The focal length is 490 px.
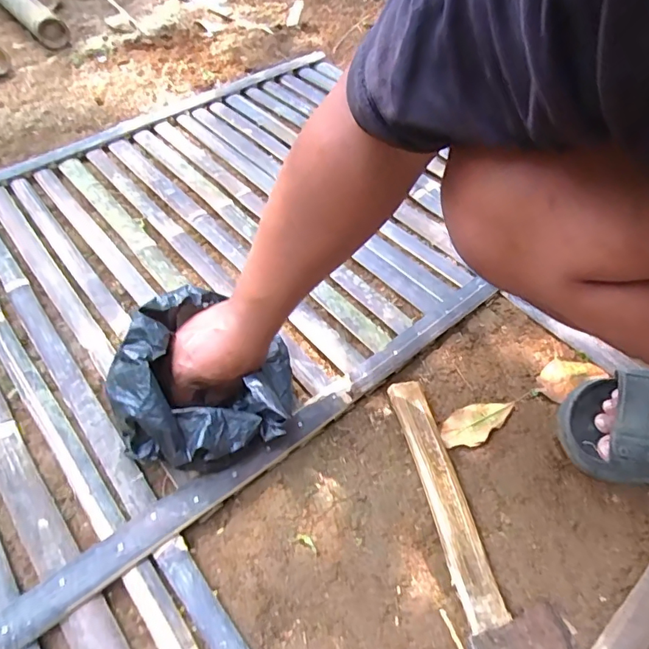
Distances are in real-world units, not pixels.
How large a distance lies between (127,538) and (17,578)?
10.0 cm

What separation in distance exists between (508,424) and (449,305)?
164 millimetres

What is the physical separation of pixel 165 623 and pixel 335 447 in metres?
0.215

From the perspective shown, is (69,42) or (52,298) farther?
(69,42)

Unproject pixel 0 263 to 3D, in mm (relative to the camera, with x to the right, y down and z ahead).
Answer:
(-446, -85, 681)

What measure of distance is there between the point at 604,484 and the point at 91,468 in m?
0.522

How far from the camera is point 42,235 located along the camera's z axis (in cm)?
72.1

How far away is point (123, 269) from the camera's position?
0.673 m

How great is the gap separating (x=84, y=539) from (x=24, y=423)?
157mm

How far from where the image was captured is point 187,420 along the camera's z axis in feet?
1.462

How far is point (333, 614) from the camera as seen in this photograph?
42.7 centimetres

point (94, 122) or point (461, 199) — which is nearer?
point (461, 199)

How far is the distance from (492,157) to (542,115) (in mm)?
59

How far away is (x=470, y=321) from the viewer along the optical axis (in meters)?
0.616

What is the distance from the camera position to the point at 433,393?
560mm

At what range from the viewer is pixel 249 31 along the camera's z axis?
47.29 inches

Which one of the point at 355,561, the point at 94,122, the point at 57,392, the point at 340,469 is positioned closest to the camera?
the point at 355,561

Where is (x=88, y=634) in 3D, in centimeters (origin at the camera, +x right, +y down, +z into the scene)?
(-19.1, 25.2, 40.7)

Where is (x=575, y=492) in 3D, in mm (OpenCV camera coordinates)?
(255, 170, 492)

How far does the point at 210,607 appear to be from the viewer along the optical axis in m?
0.421

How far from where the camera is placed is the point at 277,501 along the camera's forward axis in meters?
0.483

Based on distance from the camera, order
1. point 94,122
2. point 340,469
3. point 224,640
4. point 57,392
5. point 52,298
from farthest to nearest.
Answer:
point 94,122
point 52,298
point 57,392
point 340,469
point 224,640

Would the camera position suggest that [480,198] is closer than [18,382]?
Yes
